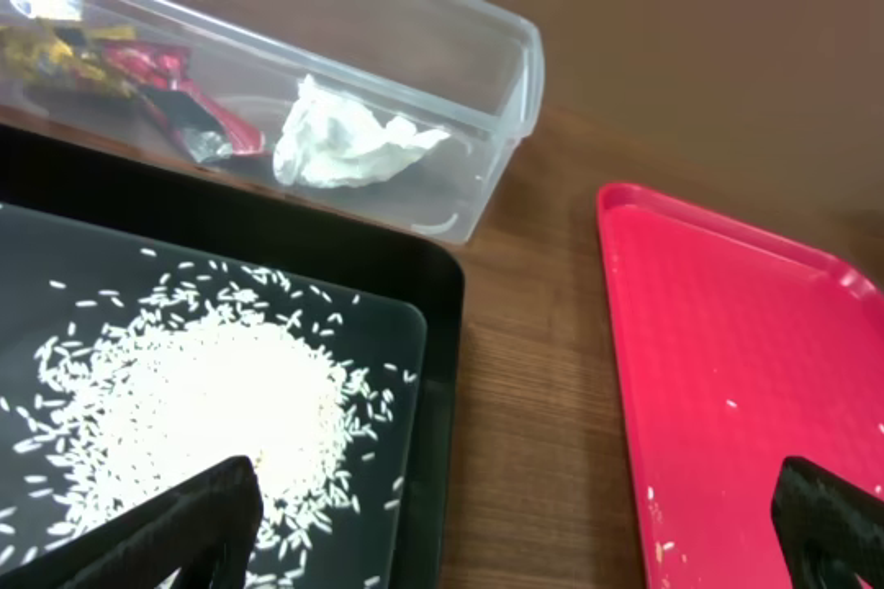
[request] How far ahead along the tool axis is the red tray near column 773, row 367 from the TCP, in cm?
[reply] approx. 25.3 cm
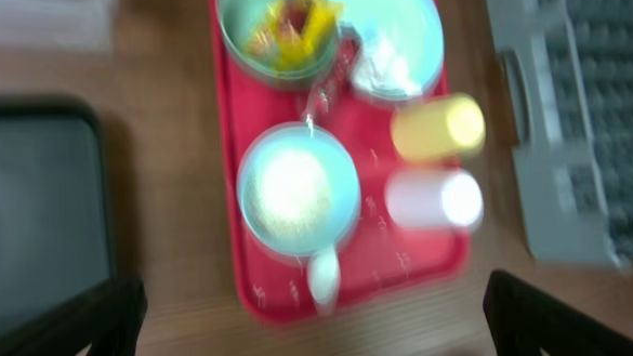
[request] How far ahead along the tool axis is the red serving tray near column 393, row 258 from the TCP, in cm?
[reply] approx. 25.0 cm
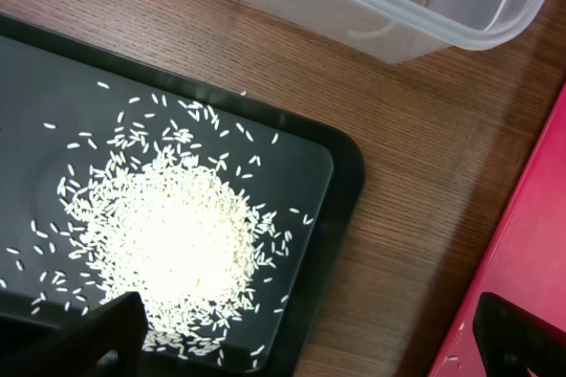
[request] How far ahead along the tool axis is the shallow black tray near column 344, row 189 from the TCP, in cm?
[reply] approx. 12.2 cm
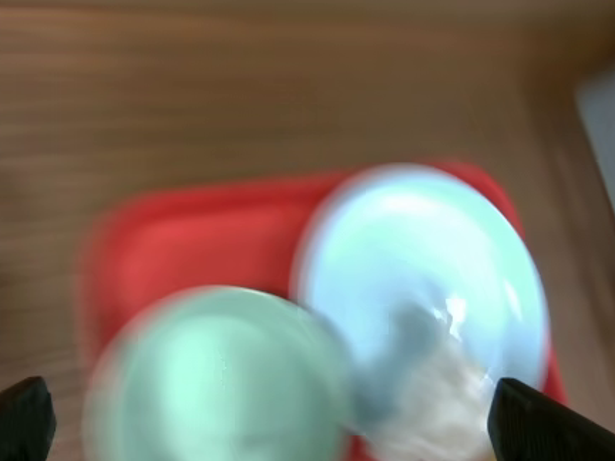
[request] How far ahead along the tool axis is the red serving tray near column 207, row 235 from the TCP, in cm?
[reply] approx. 18.1 cm
